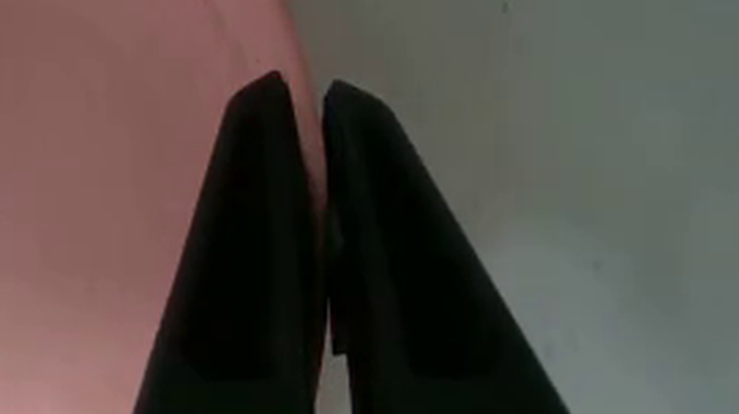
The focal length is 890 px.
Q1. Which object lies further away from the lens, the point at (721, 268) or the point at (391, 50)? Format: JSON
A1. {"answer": "point at (391, 50)"}

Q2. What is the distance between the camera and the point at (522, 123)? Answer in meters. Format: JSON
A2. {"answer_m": 0.165}

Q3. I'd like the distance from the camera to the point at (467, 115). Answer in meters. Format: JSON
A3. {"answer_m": 0.168}

